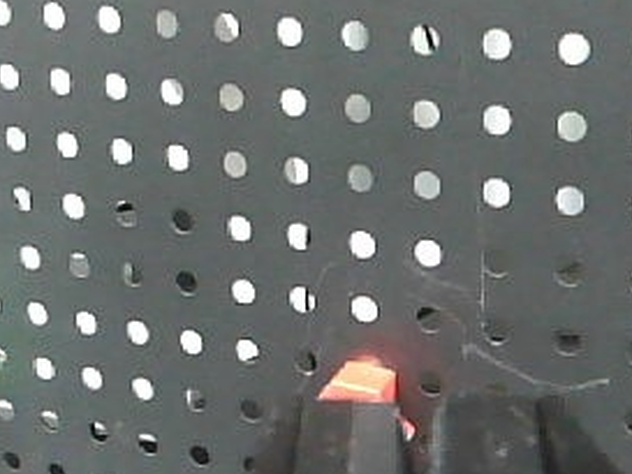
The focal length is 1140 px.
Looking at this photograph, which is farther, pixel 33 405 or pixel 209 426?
pixel 33 405

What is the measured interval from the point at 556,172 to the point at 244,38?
0.078 m

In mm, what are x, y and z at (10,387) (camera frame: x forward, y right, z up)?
(336, -85, -42)

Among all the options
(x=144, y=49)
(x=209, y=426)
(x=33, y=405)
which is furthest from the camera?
(x=33, y=405)

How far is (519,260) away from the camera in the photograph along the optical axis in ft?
0.806

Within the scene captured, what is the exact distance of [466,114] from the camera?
0.790 feet

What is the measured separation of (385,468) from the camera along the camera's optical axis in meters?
0.096

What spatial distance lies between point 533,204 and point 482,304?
0.090 ft

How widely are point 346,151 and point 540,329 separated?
0.193 ft

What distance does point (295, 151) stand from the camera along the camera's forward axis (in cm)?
26.4

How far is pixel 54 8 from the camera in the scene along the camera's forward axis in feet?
0.934

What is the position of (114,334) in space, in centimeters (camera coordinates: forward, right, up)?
(31.0, -5.2, -2.5)

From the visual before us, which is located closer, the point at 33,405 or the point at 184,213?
the point at 184,213

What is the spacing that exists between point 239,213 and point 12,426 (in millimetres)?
110

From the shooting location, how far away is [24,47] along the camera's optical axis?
0.294 meters

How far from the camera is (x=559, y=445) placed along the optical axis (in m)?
0.098

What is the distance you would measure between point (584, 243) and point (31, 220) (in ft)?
0.494

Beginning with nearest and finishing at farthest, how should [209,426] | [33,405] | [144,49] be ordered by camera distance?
[144,49]
[209,426]
[33,405]

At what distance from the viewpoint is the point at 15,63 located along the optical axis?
0.973 ft

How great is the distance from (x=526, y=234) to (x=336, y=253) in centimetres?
4.7

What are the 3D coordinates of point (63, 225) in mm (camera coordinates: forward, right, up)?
(306, -65, 3)

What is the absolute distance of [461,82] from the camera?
0.239 metres
